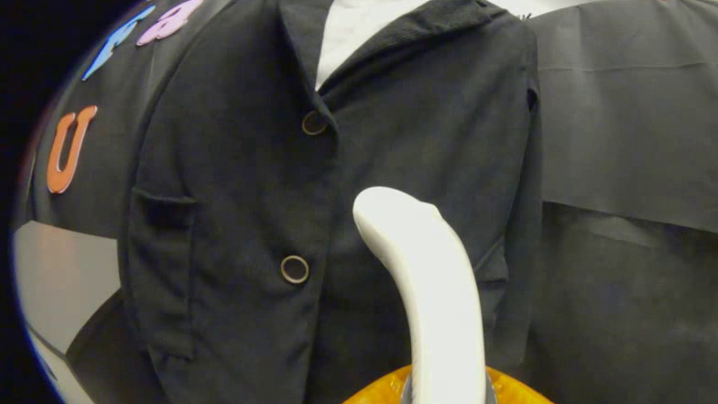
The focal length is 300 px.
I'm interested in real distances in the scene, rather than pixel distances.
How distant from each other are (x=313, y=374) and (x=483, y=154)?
25.6 cm

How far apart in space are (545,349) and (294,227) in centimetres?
57.2

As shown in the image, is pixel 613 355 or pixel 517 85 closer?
pixel 517 85

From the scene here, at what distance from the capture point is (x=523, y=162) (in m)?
0.256

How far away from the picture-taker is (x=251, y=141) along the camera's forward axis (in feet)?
0.660

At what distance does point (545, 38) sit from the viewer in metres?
0.559

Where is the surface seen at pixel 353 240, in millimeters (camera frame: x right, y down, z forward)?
(-5, 31, 208)

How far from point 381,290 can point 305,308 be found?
5.9 centimetres

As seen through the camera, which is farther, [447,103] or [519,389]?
[447,103]

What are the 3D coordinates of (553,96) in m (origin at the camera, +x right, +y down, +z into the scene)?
(0.390, -0.292, 0.508)

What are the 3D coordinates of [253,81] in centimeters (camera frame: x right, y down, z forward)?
(-9.0, -10.8, 19.8)

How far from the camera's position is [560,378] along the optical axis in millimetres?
383

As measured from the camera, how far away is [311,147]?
0.208 meters

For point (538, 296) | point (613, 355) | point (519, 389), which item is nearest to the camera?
point (519, 389)

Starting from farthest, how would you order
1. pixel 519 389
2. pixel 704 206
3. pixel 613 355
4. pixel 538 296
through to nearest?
pixel 538 296
pixel 613 355
pixel 704 206
pixel 519 389

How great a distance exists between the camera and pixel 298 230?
0.203m

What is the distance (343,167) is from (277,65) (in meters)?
0.113

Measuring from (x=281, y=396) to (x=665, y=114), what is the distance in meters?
0.672

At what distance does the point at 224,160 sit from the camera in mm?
199

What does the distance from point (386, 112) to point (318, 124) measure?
53mm

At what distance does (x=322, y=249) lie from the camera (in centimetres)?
20.4

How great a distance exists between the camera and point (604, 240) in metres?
0.368

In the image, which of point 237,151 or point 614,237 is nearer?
point 237,151
